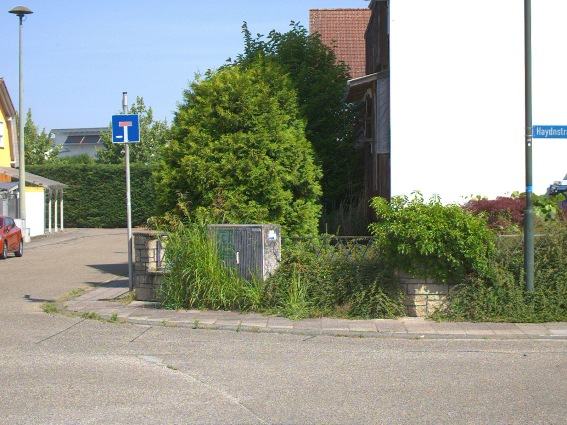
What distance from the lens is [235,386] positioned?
377 inches

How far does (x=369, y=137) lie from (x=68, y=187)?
4720 cm

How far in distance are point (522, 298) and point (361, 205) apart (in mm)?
10986

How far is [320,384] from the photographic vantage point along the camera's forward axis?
978 centimetres

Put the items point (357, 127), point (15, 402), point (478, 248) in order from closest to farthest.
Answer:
point (15, 402)
point (478, 248)
point (357, 127)

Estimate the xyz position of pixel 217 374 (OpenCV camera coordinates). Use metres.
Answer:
(-0.57, 1.39, 10.49)

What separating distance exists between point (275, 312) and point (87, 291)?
7094 millimetres

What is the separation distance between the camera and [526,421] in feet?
26.2

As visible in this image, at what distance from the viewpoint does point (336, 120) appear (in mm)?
27651

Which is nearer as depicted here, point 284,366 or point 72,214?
point 284,366

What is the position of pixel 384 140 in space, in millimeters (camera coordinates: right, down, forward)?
(1858, -1312, 22320)

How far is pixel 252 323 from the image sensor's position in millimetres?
14117

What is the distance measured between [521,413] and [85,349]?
528cm

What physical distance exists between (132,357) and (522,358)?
12.0 feet

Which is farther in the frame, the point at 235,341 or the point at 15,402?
the point at 235,341

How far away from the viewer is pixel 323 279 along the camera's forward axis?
49.8ft

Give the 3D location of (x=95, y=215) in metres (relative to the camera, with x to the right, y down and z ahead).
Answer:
(-12.39, 0.17, 79.72)

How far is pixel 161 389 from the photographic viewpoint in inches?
372

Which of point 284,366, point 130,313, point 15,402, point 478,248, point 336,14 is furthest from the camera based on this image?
point 336,14

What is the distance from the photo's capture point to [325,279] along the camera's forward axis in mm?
15171

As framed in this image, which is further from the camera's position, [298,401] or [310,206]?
[310,206]

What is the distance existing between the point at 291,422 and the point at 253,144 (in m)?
13.5

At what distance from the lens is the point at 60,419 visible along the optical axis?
8109 millimetres
